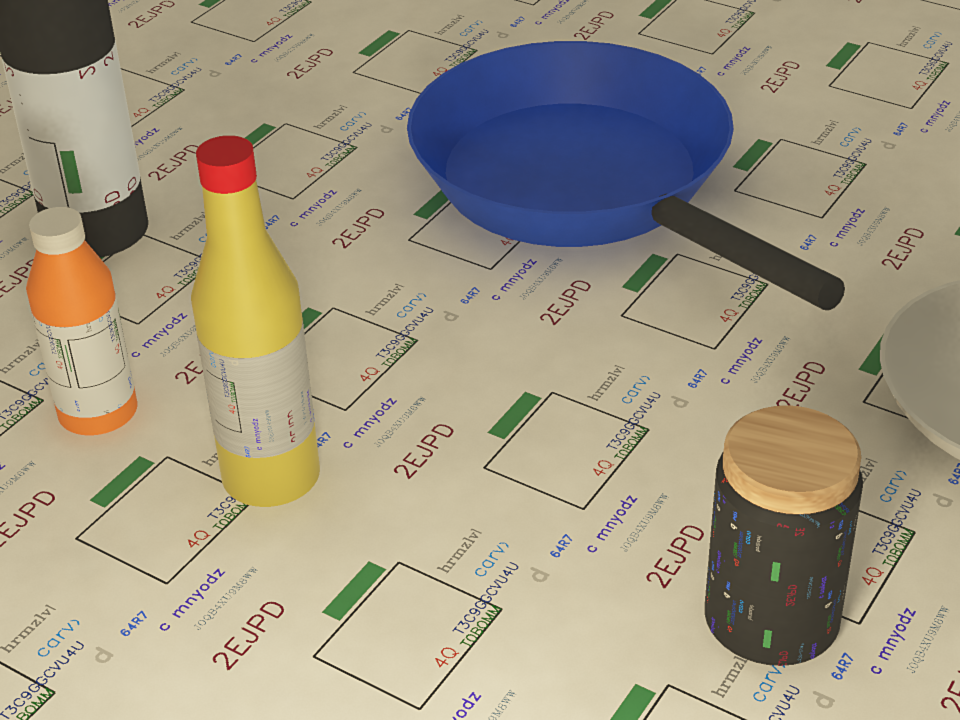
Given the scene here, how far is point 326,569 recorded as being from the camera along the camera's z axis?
97.2cm

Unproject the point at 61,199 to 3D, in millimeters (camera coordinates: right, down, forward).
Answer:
(-291, -111, 1180)

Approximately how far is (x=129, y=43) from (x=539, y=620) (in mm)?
739

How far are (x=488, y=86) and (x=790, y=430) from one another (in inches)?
21.83

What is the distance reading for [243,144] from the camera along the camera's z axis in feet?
2.928

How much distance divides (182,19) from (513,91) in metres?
0.330

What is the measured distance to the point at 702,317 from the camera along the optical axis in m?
1.141

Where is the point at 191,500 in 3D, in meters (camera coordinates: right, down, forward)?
(-0.173, 0.084, 1.019)

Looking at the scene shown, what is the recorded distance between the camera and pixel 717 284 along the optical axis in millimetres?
1169

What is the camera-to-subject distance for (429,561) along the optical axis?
975 mm

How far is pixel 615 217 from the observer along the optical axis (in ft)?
3.844

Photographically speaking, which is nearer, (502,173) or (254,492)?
(254,492)

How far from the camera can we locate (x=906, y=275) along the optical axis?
3.843ft

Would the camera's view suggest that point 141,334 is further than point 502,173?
No

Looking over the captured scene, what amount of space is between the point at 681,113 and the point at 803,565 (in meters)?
0.539

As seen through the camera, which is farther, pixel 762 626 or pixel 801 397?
pixel 801 397

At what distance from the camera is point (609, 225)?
1.181m
